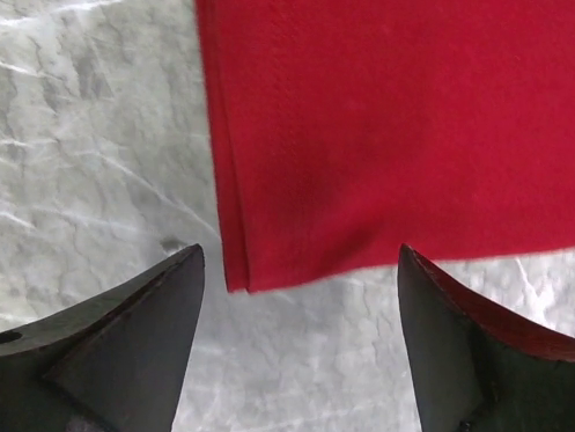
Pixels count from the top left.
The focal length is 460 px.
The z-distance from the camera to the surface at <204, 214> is 16.8 centimeters.
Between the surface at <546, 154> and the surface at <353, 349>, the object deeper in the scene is the surface at <353, 349>.
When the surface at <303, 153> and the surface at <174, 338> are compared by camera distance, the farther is the surface at <303, 153>.
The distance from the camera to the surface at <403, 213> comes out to 17.5 centimeters.
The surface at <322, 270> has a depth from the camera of 18.1 centimeters.
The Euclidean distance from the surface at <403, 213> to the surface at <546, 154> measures 6.1 centimeters.
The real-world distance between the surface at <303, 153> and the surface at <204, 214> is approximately 4.3 centimeters.
